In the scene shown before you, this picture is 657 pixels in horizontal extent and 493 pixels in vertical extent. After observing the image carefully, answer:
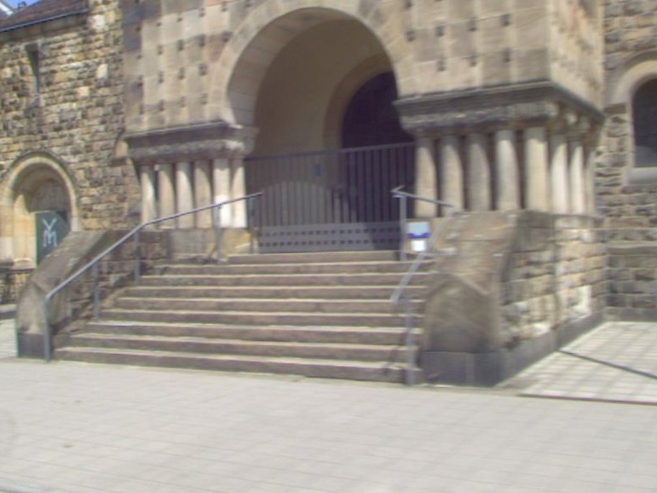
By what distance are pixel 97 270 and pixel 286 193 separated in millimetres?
4876

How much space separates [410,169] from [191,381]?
508 centimetres

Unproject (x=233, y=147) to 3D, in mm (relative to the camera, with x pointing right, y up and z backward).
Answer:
(-1576, 1577, -13842)

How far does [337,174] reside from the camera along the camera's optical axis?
44.8ft

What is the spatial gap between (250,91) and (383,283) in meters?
4.42

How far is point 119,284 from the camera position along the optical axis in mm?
13108

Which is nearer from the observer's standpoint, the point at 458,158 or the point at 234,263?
the point at 458,158

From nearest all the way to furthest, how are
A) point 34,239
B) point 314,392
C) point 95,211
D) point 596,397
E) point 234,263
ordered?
point 596,397, point 314,392, point 234,263, point 95,211, point 34,239

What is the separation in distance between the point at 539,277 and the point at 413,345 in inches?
75.1

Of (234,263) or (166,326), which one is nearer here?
(166,326)

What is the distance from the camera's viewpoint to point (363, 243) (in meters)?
13.4

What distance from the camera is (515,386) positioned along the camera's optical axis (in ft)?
29.5

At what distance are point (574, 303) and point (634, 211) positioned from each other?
113 inches

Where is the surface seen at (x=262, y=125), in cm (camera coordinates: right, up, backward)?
(-134, 229, -1660)

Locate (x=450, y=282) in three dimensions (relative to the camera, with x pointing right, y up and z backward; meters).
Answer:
(1.29, -0.37, -9.02)

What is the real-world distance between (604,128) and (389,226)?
4.09 m

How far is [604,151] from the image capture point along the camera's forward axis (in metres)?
14.3

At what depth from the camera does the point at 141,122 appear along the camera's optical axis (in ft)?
47.3

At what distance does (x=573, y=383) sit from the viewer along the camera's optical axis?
9.04 metres

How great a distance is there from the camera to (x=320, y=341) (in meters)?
10.5

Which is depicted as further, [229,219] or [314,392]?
[229,219]

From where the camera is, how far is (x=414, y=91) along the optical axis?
12.0m

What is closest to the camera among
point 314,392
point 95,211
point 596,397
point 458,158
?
point 596,397
